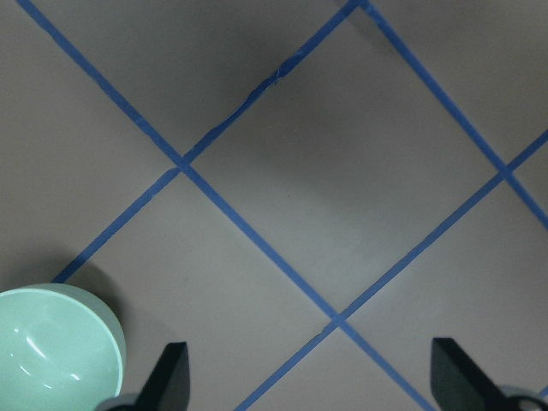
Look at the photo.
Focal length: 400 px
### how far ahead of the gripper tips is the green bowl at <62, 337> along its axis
approximately 9.2 inches

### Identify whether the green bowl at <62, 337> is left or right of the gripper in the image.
left

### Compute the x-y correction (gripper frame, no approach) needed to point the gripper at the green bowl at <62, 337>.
left: 9.2 inches / down: 4.1 inches

